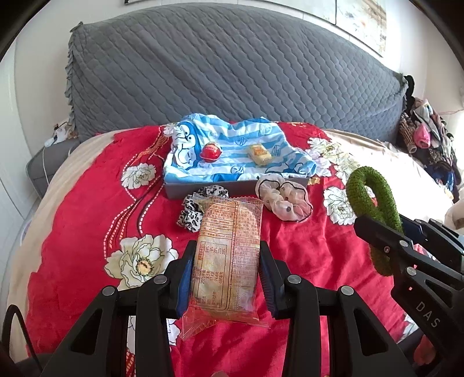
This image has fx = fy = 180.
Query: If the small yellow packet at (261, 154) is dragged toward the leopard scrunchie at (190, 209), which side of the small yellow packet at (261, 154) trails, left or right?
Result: Right
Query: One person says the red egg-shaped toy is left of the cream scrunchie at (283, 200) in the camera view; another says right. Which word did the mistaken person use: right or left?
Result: Right
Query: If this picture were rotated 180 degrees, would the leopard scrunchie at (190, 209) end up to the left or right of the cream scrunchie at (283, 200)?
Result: Right
